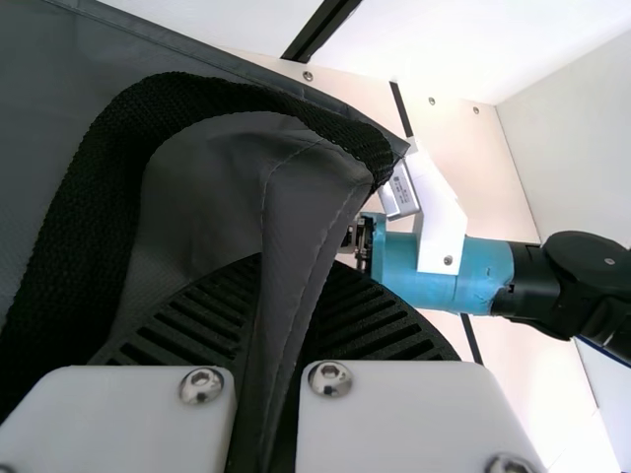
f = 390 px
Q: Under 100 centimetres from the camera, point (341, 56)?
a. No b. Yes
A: b
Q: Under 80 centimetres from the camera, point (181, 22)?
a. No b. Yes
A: b
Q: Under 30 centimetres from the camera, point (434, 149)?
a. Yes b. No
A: b
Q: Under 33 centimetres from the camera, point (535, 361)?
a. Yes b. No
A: b
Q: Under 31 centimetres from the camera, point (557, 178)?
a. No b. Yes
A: a
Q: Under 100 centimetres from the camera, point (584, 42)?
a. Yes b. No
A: a
